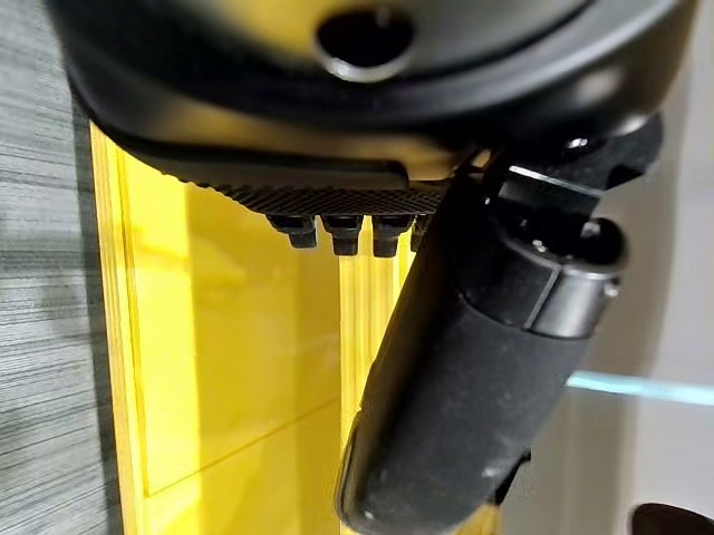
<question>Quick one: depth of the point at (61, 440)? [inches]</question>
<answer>The point at (61, 440) is at a depth of 21.9 in.</answer>
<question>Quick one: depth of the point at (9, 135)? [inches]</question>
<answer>The point at (9, 135) is at a depth of 19.0 in.</answer>
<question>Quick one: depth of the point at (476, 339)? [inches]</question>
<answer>The point at (476, 339) is at a depth of 2.8 in.</answer>
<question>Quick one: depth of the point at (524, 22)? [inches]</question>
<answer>The point at (524, 22) is at a depth of 1.6 in.</answer>
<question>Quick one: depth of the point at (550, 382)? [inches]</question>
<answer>The point at (550, 382) is at a depth of 2.9 in.</answer>
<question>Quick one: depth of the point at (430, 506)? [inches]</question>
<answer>The point at (430, 506) is at a depth of 3.7 in.</answer>
